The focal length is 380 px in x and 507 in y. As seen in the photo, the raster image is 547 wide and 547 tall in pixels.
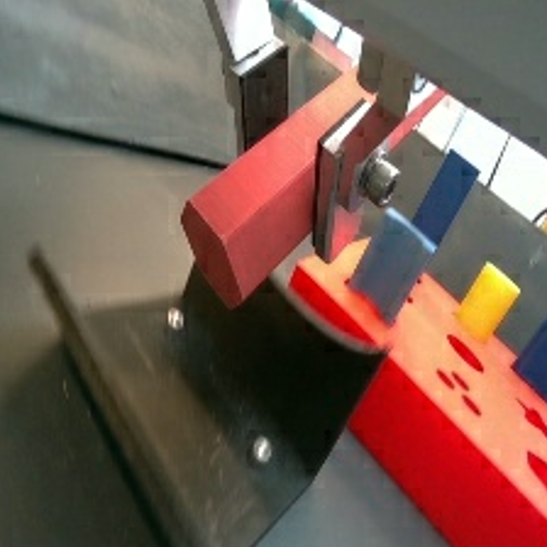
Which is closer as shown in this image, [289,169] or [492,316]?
[289,169]

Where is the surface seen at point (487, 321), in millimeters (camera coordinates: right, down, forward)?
(204, 34, 360)

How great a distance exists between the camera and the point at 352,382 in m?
0.186

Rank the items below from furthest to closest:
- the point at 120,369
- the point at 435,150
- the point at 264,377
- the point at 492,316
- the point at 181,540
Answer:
the point at 435,150 → the point at 492,316 → the point at 264,377 → the point at 120,369 → the point at 181,540

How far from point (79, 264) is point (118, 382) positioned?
7.9cm

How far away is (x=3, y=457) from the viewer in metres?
0.140

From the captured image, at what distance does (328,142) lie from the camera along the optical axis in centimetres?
11.7

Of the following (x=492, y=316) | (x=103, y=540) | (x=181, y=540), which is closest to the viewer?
(x=181, y=540)

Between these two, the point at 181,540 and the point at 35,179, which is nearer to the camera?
the point at 181,540

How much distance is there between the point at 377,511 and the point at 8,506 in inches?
7.09

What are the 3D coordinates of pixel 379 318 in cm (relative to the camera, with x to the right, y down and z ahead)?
(7.6, 2.4, 27.0)

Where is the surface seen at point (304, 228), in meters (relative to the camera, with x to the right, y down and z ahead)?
(0.011, -0.012, 0.137)

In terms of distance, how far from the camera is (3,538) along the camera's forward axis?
0.407ft

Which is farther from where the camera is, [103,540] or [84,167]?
[84,167]

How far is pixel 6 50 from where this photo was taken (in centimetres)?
29.0

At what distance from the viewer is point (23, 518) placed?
130mm

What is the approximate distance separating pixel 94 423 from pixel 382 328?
0.181 meters

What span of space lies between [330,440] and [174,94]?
340mm

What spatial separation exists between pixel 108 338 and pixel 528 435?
0.283m

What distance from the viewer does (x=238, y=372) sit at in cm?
22.5

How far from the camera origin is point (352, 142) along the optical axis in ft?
0.380

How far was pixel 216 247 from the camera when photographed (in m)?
0.117

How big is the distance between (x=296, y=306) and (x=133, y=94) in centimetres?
27.3
